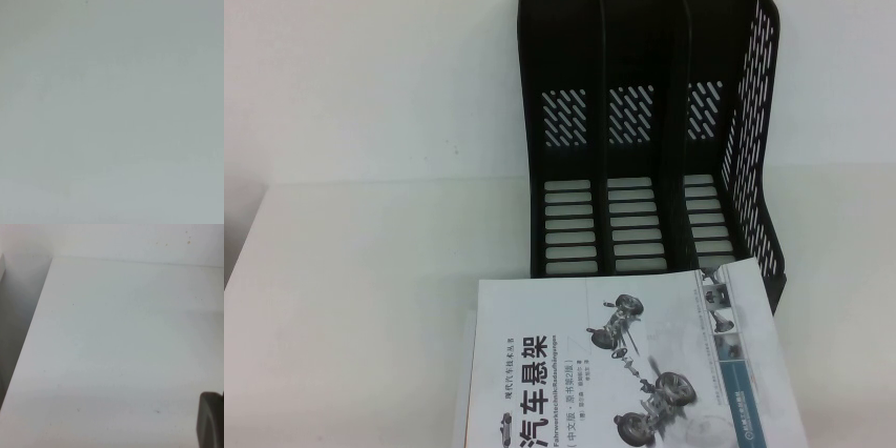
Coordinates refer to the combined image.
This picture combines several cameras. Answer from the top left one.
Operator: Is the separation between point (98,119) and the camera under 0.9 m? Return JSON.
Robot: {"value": true}
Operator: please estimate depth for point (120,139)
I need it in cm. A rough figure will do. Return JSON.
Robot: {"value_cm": 38}
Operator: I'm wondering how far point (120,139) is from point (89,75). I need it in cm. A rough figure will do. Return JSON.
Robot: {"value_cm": 6}
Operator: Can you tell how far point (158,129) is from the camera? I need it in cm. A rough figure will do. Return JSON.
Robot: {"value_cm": 39}
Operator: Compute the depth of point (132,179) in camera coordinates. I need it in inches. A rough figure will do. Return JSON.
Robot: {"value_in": 14}
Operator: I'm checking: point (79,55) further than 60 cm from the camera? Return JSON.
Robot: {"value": false}
